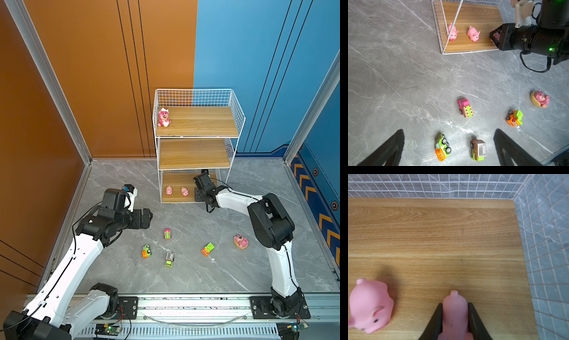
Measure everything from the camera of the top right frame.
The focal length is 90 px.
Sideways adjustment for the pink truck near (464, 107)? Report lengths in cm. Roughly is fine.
right by 4 centimeters
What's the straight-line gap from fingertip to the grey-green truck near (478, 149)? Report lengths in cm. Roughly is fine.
about 20 centimeters
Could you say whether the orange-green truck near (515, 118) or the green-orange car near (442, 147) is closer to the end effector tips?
the green-orange car
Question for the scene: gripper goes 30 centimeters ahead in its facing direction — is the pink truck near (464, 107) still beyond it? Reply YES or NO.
NO
